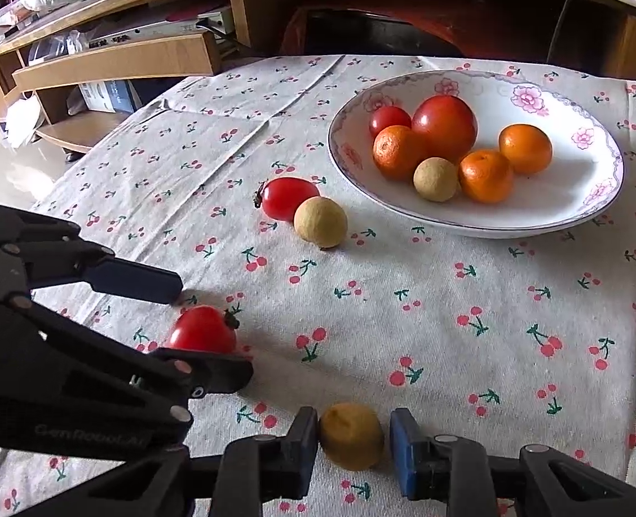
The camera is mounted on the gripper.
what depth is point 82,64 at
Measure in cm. Looks like 56.9 cm.
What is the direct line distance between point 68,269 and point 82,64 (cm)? About 59.7 cm.
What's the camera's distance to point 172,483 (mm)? I'd say 70 mm.
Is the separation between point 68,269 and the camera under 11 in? Yes.
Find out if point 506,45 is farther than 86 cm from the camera No.
